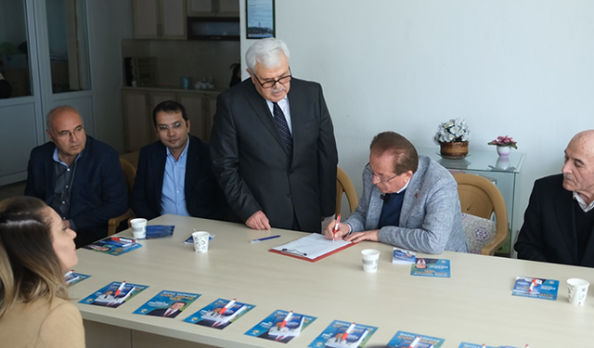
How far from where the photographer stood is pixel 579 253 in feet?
8.30

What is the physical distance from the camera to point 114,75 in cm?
769

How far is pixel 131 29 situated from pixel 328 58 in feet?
15.0

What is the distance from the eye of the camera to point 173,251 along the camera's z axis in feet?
8.38

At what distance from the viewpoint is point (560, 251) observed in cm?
255

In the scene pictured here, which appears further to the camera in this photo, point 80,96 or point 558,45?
point 80,96

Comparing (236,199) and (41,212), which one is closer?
(41,212)

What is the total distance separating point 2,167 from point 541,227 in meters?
5.55

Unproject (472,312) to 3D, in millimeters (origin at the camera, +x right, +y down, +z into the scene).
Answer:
(560, 440, 1898)

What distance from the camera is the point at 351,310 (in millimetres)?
1931

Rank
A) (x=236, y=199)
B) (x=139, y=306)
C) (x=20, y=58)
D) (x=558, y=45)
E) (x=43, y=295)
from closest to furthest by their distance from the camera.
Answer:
(x=43, y=295) → (x=139, y=306) → (x=236, y=199) → (x=558, y=45) → (x=20, y=58)

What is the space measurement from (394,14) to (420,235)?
1.93 metres

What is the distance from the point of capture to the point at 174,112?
11.4 feet

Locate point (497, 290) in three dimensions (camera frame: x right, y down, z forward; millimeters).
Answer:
(698, 403, 2072)

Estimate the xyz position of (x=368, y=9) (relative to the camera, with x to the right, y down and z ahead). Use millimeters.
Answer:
(466, -1078, 3916)

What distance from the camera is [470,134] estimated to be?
3.76 m

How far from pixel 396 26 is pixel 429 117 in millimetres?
628

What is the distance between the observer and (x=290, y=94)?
295 centimetres

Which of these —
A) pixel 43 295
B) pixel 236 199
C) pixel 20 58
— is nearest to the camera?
pixel 43 295

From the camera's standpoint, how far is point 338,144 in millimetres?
4203

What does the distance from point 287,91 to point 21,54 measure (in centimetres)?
462

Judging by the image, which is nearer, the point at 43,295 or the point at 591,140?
the point at 43,295

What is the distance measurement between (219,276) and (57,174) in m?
1.76
